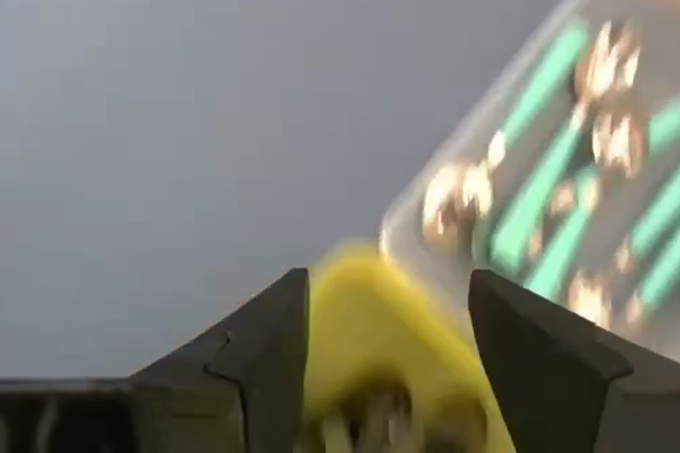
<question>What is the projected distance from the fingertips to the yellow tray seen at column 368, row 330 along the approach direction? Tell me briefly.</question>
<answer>Roughly 139 mm ahead of the tips.</answer>
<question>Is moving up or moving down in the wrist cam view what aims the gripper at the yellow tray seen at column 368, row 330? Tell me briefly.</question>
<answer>Down, toward the yellow tray seen at column 368, row 330.</answer>
